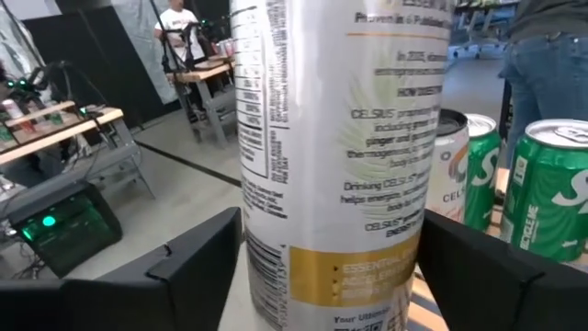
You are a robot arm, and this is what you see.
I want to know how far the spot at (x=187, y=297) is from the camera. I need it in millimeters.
around 66 millimeters

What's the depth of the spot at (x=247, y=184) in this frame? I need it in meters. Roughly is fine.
around 0.08 meters

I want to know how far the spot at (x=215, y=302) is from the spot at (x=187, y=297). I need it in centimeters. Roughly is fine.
around 2 centimeters

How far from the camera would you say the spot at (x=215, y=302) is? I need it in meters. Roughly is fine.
around 0.08 meters

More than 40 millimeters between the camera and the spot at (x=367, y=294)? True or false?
true

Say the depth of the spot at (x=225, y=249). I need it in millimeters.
around 88 millimeters

